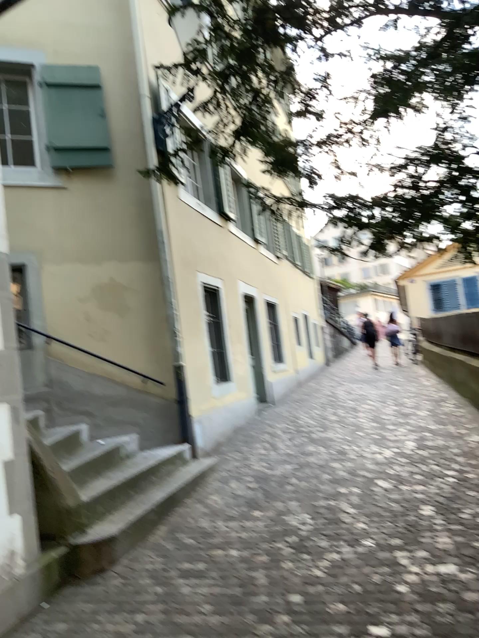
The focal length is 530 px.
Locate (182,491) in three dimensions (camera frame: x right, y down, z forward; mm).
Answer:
(-542, 1616, 4957)

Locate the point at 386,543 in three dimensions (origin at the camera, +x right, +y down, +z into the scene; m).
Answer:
(0.95, 1.48, 3.48)

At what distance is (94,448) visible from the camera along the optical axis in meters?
4.90

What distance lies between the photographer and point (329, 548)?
3.52m

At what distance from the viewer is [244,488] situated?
5.00 metres

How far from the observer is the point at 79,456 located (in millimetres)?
4609

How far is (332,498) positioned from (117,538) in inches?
69.7

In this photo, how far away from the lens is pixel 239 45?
10.8 ft

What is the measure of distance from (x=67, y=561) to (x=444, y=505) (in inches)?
107

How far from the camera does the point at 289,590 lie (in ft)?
9.95

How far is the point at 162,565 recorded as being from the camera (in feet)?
11.6

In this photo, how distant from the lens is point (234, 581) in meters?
3.22

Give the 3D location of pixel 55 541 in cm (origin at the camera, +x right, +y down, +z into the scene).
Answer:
(-123, 148, 353)

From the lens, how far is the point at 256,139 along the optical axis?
3877 mm
